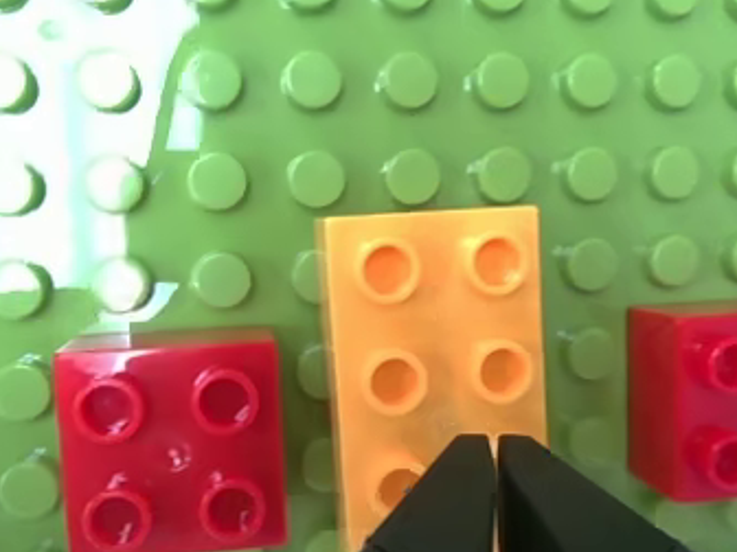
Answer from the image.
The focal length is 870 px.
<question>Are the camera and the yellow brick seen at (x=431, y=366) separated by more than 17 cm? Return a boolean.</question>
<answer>False</answer>
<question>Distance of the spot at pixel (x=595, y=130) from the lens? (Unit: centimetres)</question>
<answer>The camera is separated from the spot at pixel (x=595, y=130) by 16 cm.</answer>
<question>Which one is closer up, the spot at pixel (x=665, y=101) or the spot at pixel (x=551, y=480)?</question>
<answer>Checking the spot at pixel (x=665, y=101) against the spot at pixel (x=551, y=480), the one with less depth is the spot at pixel (x=551, y=480).</answer>
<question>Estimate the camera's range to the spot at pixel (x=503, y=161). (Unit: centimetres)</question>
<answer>The camera sees the spot at pixel (x=503, y=161) at a depth of 15 cm.</answer>
